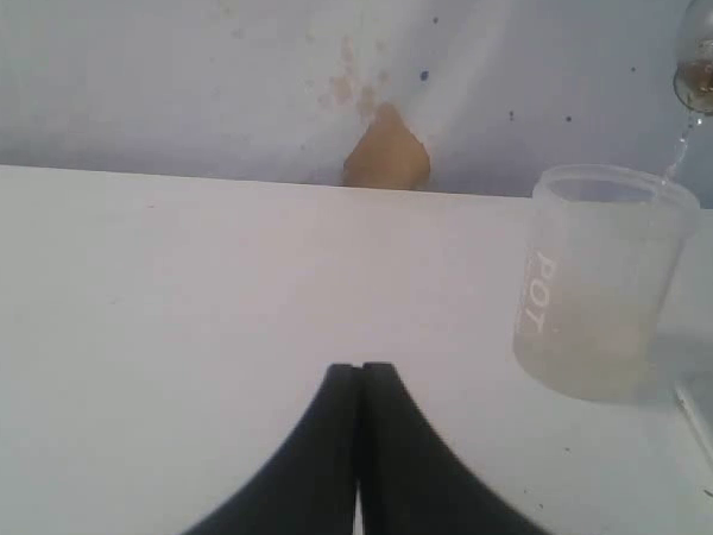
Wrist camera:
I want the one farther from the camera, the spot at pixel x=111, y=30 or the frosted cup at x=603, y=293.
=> spot at pixel x=111, y=30
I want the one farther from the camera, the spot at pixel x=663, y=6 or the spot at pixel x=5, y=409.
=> spot at pixel x=663, y=6
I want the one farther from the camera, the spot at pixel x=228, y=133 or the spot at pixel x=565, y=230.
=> spot at pixel x=228, y=133
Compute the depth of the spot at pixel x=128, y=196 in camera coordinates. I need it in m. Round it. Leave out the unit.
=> 0.61
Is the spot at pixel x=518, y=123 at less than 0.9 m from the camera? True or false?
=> True
